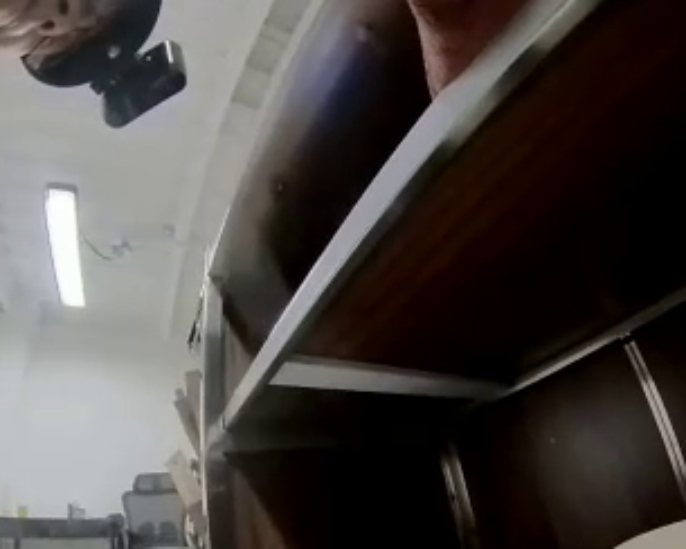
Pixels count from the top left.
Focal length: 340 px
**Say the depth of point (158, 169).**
around 2.32 m

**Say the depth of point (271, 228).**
around 0.50 m

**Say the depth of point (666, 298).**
around 0.33 m

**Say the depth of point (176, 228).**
around 2.56 m

